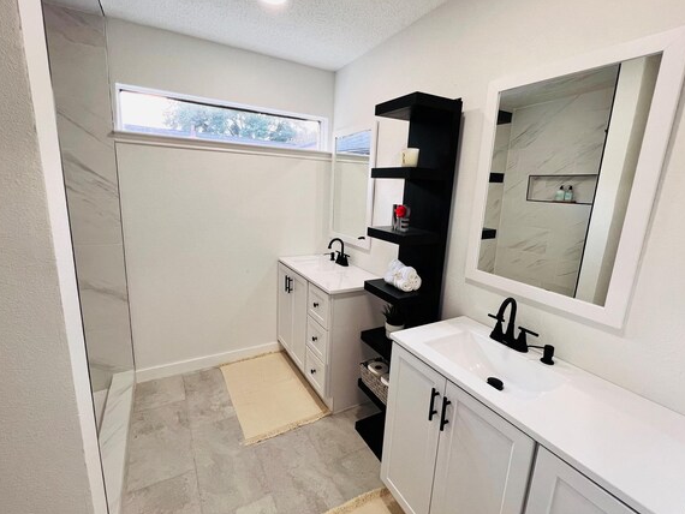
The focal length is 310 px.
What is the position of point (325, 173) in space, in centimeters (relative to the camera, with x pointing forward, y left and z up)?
(277, 16, 76)

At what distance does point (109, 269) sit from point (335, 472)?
1.90 meters

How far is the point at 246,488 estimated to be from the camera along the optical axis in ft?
5.30

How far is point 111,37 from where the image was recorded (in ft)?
6.37

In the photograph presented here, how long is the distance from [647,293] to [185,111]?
2.82m

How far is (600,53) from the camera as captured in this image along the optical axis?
1.12m

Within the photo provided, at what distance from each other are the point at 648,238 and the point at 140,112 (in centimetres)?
291

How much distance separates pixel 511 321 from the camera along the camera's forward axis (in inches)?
54.1

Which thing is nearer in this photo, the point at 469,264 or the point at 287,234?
the point at 469,264

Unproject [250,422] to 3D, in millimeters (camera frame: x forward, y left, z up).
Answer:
(2049, 605, -1076)

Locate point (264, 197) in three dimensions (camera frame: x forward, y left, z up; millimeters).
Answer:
(2569, 654, 501)

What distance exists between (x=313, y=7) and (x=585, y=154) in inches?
63.7

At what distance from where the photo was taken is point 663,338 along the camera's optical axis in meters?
1.05

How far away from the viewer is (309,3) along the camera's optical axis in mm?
1704

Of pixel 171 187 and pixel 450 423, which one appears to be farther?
pixel 171 187

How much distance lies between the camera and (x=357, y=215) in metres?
2.54

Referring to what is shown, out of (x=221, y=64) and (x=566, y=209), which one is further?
(x=221, y=64)

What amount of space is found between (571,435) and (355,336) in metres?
1.34

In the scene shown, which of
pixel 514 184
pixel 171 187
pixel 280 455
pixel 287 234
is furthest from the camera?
pixel 287 234

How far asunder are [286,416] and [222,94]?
2389 millimetres

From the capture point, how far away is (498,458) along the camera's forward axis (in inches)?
40.2

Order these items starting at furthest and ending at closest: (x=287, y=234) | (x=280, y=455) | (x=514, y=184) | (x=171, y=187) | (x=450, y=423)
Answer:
(x=287, y=234)
(x=171, y=187)
(x=280, y=455)
(x=514, y=184)
(x=450, y=423)

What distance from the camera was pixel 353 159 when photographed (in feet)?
8.28
